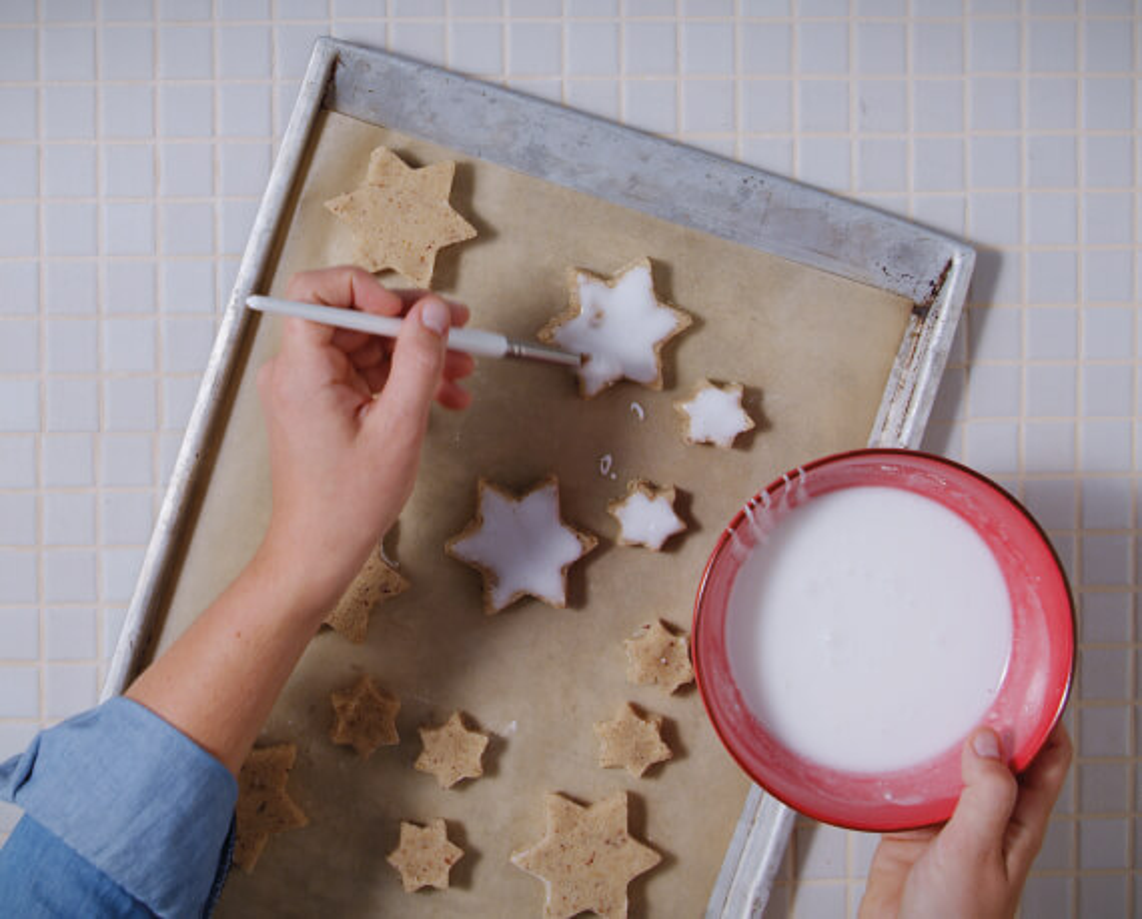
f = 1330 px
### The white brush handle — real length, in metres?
It's 0.116 m long.

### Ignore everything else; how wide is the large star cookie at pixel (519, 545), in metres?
About 0.068 m.

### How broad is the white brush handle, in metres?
Approximately 0.007 m.

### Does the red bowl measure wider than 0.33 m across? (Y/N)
N.

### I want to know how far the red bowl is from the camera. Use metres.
It's roughly 0.575 m from the lens.

